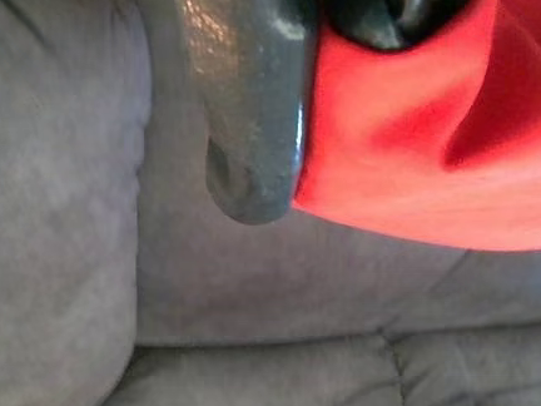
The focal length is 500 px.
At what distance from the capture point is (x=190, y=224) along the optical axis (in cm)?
51.3

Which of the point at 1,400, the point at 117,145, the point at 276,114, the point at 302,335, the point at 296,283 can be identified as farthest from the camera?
the point at 302,335

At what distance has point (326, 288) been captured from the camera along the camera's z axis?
26.40 inches

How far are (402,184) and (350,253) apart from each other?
55.0cm

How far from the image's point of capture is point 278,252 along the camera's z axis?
22.55 inches

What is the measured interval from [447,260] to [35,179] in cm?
58.8

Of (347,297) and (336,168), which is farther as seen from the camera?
(347,297)

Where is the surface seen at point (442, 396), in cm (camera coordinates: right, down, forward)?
(31.8, 35.8, 87.5)

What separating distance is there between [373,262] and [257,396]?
29.4 cm

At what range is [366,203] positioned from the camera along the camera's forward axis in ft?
0.254

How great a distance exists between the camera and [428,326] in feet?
2.912

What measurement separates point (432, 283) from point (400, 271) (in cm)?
11.9

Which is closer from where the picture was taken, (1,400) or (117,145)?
(117,145)

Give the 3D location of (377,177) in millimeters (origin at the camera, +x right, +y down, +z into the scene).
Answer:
(15, -4, 70)

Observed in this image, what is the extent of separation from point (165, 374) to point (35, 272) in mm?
398

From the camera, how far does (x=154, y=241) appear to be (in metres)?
0.528

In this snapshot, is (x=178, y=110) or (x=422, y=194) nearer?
(x=422, y=194)

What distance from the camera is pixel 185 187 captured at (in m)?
0.475

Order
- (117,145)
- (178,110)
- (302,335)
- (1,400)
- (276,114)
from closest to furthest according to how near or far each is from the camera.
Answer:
(276,114) → (117,145) → (178,110) → (1,400) → (302,335)

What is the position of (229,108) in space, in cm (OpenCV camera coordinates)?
(-0.5, -1.1, 6.2)

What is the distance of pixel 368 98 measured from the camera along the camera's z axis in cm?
6.1

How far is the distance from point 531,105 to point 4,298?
0.404 meters

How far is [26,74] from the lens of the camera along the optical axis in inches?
11.11
